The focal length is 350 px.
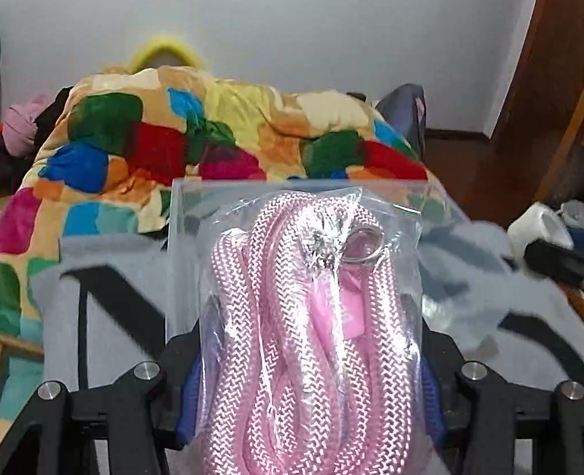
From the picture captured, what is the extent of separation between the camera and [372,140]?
823 millimetres

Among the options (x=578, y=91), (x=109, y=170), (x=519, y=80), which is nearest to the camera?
(x=109, y=170)

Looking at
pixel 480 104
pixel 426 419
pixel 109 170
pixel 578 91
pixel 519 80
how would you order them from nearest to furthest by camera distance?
1. pixel 426 419
2. pixel 109 170
3. pixel 578 91
4. pixel 519 80
5. pixel 480 104

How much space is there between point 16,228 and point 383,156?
2.447 feet

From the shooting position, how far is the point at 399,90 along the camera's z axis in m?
1.717

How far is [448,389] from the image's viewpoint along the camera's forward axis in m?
0.071

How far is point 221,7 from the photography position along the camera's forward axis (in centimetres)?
133.5

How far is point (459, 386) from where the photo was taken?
0.072 meters

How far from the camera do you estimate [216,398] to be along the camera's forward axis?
3.18 inches

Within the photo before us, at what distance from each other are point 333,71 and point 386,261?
1.856 metres

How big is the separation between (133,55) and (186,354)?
67.12 inches

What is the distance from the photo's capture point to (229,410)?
78 mm

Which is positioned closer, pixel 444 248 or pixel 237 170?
pixel 444 248

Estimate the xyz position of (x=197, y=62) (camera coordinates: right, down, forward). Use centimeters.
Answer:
(-46.3, -82.9, 149.1)

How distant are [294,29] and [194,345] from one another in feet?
5.759

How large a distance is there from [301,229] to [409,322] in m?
0.041

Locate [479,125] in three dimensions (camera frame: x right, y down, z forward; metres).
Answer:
(1.401, -0.826, 2.255)

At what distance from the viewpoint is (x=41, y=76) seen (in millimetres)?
1241

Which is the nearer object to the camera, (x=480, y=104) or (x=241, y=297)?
(x=241, y=297)

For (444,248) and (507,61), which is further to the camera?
(507,61)

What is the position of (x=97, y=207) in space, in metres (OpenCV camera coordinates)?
(-0.330, -0.046, 0.529)

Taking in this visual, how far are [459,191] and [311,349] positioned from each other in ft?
6.376

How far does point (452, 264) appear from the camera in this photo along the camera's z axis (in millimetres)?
359
